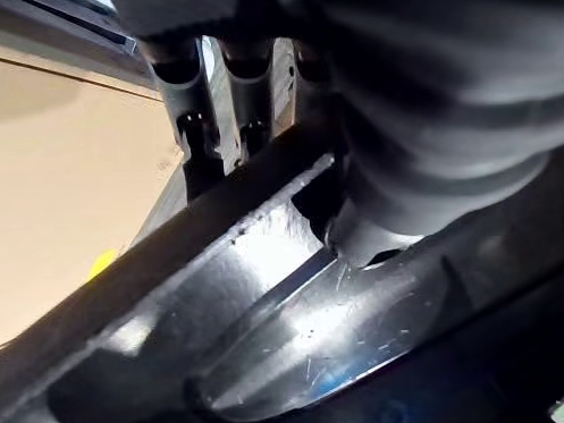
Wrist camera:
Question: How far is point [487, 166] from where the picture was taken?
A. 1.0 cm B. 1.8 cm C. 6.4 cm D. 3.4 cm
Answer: C.

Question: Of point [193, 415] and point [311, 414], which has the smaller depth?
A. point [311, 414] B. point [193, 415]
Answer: A.

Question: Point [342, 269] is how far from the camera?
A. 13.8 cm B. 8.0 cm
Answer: A.

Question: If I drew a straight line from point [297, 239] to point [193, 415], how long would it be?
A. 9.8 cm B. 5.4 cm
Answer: A.

